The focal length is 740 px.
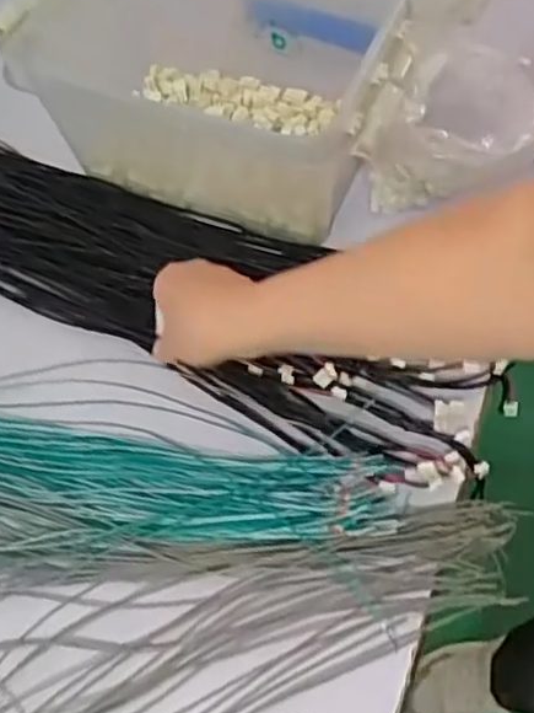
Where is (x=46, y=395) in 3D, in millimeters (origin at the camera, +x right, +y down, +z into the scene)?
(-161, 27, 554)

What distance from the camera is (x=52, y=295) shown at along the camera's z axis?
578 millimetres

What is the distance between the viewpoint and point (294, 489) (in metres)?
0.50

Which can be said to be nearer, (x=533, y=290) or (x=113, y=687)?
(x=533, y=290)

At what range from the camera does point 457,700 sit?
1085mm

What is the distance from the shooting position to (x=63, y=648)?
475mm

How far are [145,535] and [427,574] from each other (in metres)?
0.18

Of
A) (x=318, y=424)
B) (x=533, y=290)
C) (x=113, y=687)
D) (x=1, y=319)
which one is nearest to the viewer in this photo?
(x=533, y=290)

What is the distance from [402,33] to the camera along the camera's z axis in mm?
514

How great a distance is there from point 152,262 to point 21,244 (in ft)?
0.36

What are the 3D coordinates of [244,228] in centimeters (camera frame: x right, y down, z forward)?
(-1.8, -10.4, 59.3)

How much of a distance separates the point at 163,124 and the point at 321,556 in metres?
0.31

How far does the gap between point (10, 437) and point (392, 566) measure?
0.901ft

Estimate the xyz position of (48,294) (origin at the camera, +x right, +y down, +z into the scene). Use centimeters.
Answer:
(-17.0, -4.9, 57.9)

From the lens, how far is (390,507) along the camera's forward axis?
49.3 centimetres

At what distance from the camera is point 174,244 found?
1.883ft

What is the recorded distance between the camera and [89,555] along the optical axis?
495 mm

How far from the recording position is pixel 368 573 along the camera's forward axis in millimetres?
472

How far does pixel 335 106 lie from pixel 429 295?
332 mm

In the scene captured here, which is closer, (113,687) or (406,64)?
(113,687)

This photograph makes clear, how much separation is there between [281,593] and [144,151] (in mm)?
324

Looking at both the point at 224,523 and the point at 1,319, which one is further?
the point at 1,319

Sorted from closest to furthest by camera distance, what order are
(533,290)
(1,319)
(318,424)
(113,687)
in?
(533,290) → (113,687) → (318,424) → (1,319)
